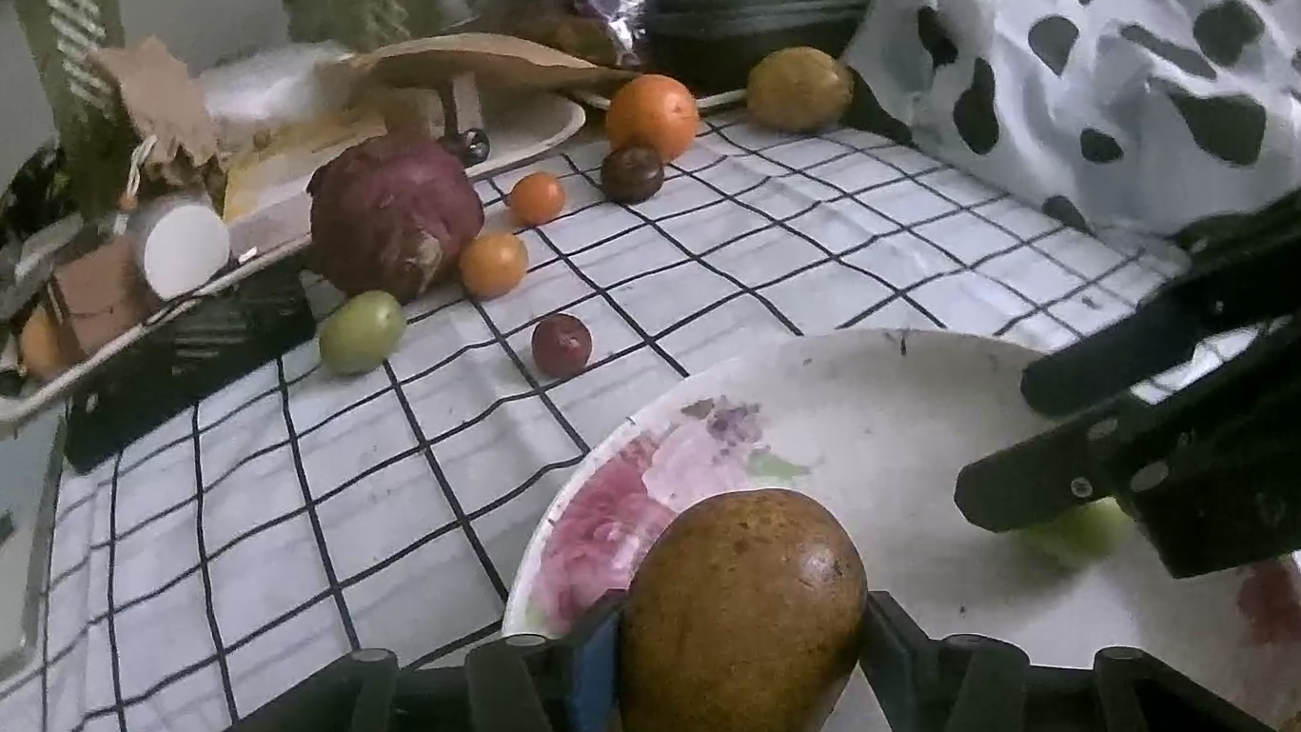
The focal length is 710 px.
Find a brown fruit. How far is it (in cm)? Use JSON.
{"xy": [745, 640], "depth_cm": 12.4}
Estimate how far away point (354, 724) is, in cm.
7.2
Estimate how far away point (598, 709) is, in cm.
10.9
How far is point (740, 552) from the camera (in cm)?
13.4
